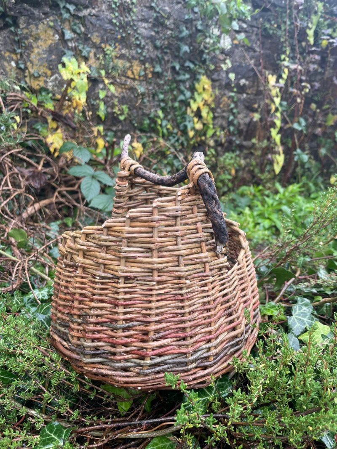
Q: Along its longest axis, how long is the ivy leaf located at (211, 393)? Tell me briefly.
A: Roughly 3.1 inches at its longest.
Q: How much is the width of the wicker basket located at (153, 290)? Tell me briefly.
A: I'd put it at 11.7 inches.
Q: How far does the wicker basket located at (153, 290) lie from the point of view of this shot? Tell me briefly.
A: Depth: 23.5 inches.
Q: If I'm looking through this camera, how far away is the ivy leaf located at (211, 393)? Tell me briefly.
A: It's roughly 24.9 inches from the lens.
Q: How far apart, point to point, are the ivy leaf located at (211, 393) and the wicker basket located at (153, 290)? Tell me briefly.
A: 7.2 inches
